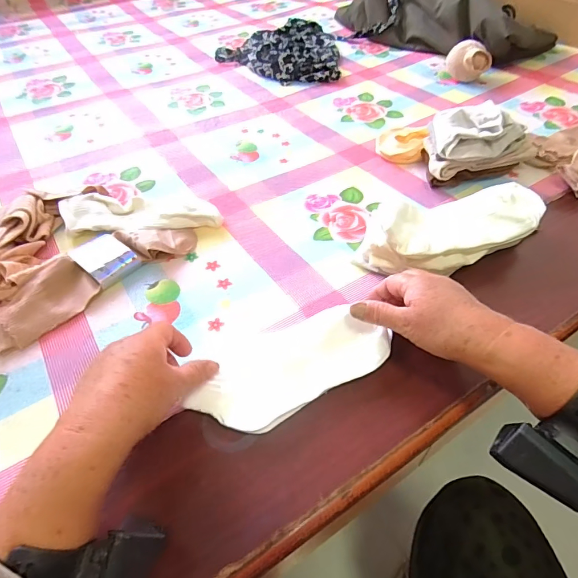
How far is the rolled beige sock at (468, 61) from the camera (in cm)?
81.0
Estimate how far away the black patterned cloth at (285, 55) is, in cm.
95.4
